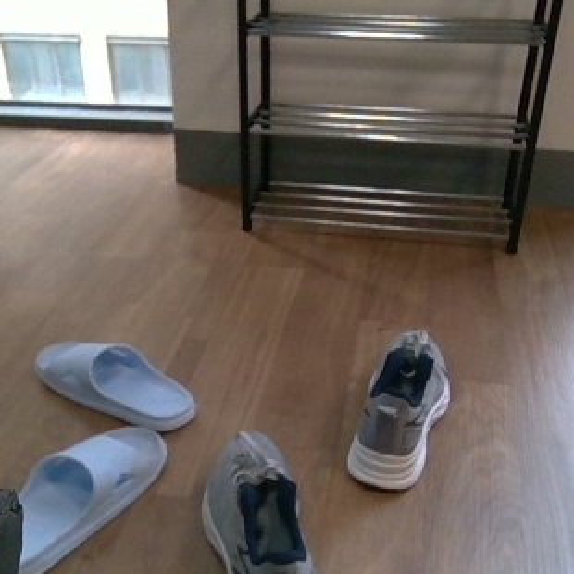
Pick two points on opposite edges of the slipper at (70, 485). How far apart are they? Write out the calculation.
Physical size ≈ 9.6 cm
Opposite edges: (46, 455), (102, 525)
Apparent size = sqrt((102 - 46)^2 + (525 - 455)^2) = 90 px
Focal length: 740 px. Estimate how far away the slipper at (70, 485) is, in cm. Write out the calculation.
Distance from the camera = focal length * physical size / apparent size = 740 * 9.6 / 90 = 78.9 cm
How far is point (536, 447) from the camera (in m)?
0.877
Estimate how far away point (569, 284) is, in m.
1.229
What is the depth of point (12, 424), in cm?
90.6
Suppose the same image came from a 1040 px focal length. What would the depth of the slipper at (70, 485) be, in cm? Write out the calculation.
Distance from the camera = focal length * physical size / apparent size = 1040 * 9.6 / 90 = 110.9 cm
